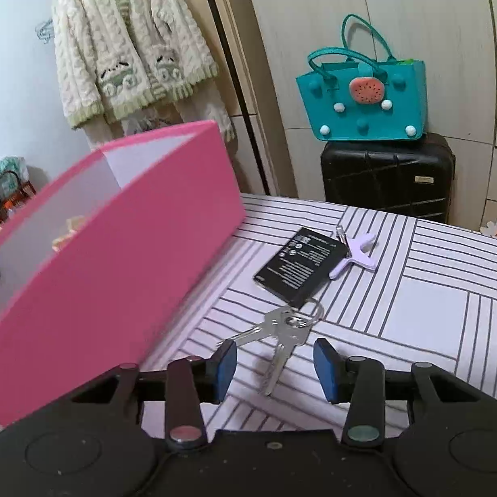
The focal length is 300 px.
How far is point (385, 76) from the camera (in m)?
0.553
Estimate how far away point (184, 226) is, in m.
0.236
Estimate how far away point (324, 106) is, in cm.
68.2
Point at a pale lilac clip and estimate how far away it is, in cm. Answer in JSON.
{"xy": [357, 251], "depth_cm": 23.9}
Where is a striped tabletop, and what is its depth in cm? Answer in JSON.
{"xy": [460, 322], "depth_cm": 17.9}
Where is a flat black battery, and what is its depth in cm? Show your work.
Position in the image: (302, 266)
Endpoints: (274, 296), (332, 237)
Apparent size = sqrt((332 - 274)**2 + (296 - 237)**2) = 83 px
Real size ~ 6.7 cm
Distance = focal length * real size / apparent size = 300 * 6.7 / 83 = 24.2 cm
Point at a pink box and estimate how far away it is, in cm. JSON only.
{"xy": [117, 274], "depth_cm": 18.4}
